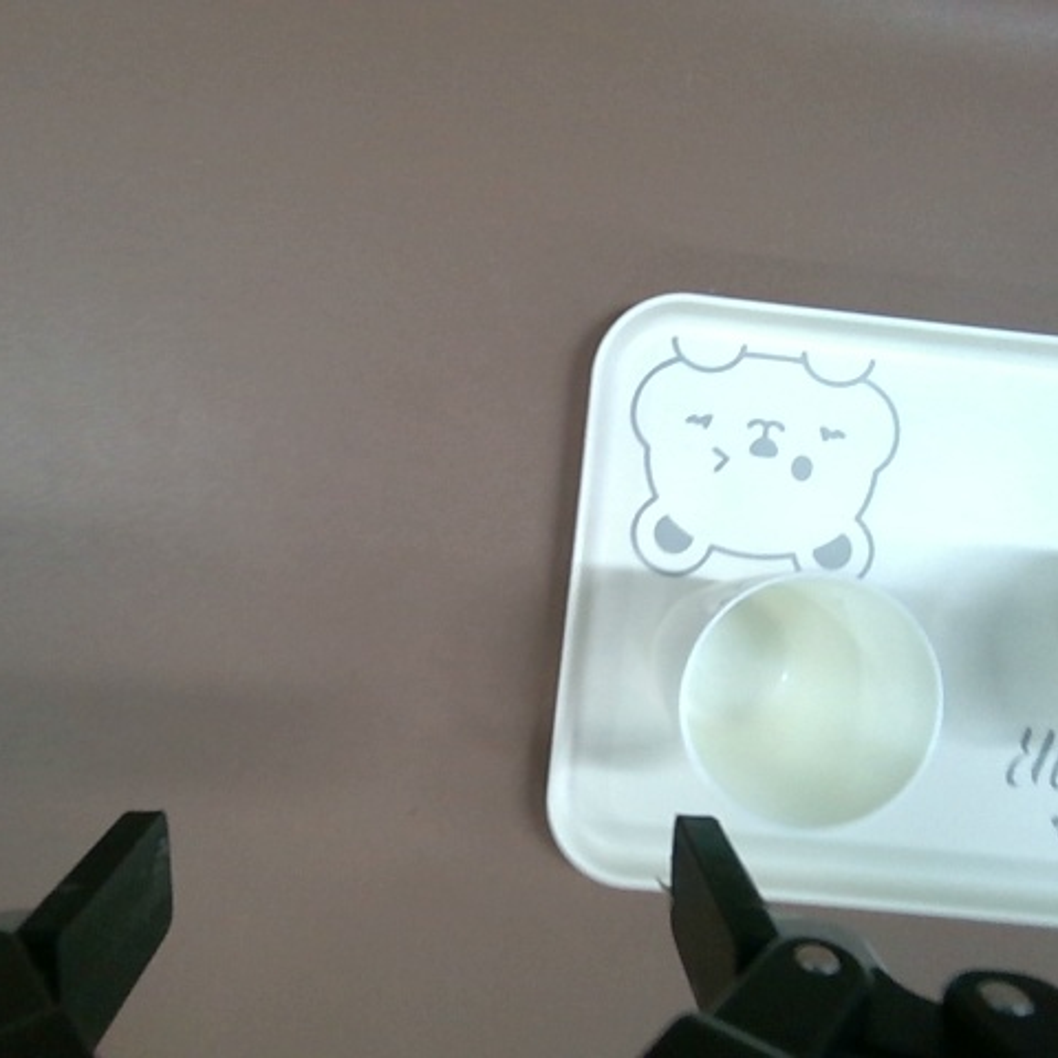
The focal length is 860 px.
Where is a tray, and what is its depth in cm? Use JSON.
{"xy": [984, 472], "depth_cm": 32.7}
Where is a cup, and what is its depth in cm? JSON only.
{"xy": [803, 677], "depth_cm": 32.5}
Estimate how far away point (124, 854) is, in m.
0.135
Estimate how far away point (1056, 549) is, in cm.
32.9
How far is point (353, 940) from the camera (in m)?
0.329
